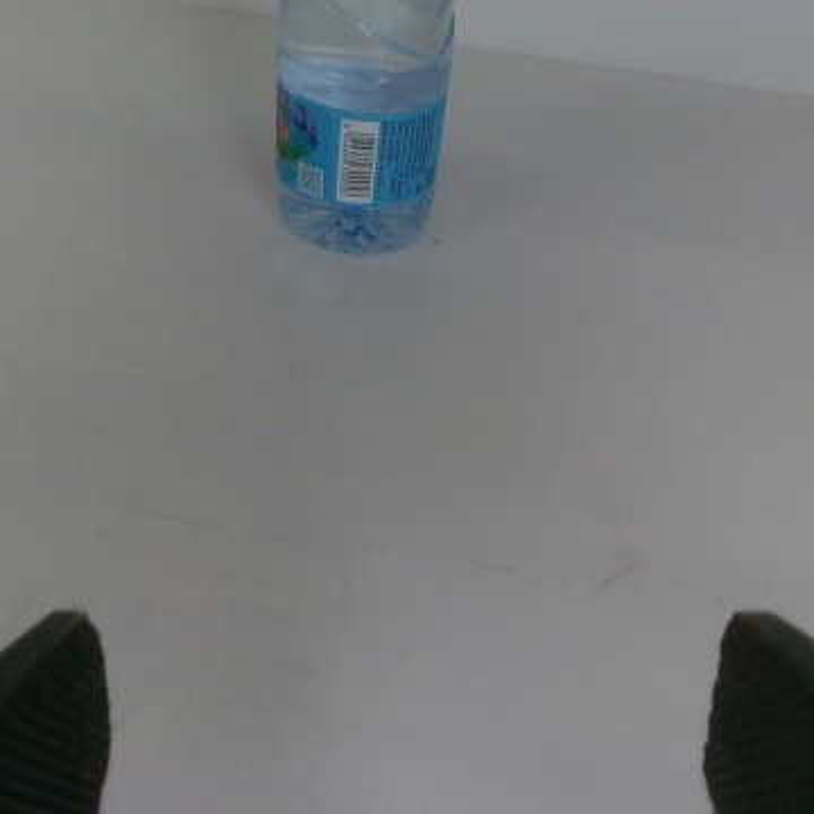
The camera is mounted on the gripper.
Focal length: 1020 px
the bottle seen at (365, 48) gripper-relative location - left 0.7 cm, up 6.4 cm and forward 28.0 cm
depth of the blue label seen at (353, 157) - 37.1 cm
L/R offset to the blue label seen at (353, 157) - left 1.1 cm
